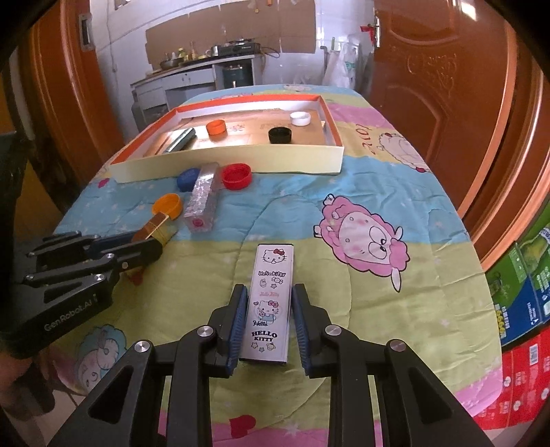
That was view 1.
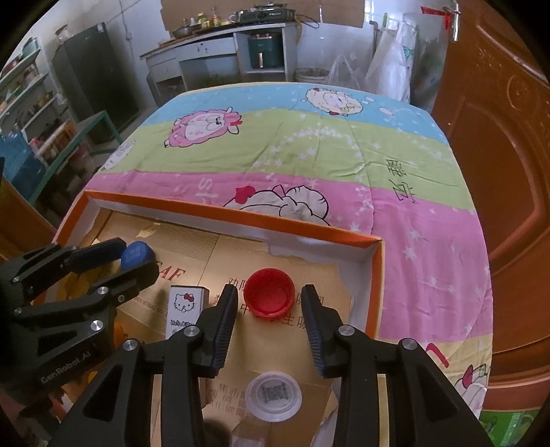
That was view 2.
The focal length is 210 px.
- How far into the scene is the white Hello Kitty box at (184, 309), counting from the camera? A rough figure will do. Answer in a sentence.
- Looking through the camera, the white Hello Kitty box at (184, 309) is about 113 mm away.
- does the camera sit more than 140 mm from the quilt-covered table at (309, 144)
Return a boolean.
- True
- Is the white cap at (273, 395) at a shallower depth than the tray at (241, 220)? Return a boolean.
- True
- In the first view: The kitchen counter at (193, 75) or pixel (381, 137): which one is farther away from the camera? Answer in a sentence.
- Comparing pixel (381, 137) and the kitchen counter at (193, 75), the more distant object is the kitchen counter at (193, 75).
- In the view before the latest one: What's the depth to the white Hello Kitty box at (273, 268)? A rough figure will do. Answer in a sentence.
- The white Hello Kitty box at (273, 268) is at a depth of 127 mm.
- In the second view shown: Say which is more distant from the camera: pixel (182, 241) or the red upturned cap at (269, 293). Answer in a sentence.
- Measured from the camera, the farther of pixel (182, 241) and the red upturned cap at (269, 293) is pixel (182, 241).
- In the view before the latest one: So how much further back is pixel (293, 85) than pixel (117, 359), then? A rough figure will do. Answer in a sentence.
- Behind pixel (117, 359), at a greater camera distance, sits pixel (293, 85), by 452 mm.
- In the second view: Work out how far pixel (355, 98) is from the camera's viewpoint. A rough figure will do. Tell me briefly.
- The distance between the lens and pixel (355, 98) is 276 mm.
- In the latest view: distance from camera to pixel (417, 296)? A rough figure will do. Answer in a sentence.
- Judging by eye, pixel (417, 296) is 122 mm from the camera.
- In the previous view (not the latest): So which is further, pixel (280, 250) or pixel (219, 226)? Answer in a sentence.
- Between pixel (280, 250) and pixel (219, 226), the greater distance from the camera belongs to pixel (219, 226).
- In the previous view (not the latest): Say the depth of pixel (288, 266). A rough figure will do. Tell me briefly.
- Pixel (288, 266) lies at roughly 128 mm from the camera.
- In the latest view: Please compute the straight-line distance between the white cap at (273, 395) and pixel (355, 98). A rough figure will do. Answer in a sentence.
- Taking depth into account, the white cap at (273, 395) and pixel (355, 98) are 389 mm apart.
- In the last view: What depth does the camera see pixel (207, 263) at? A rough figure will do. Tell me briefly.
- The depth of pixel (207, 263) is 145 mm.
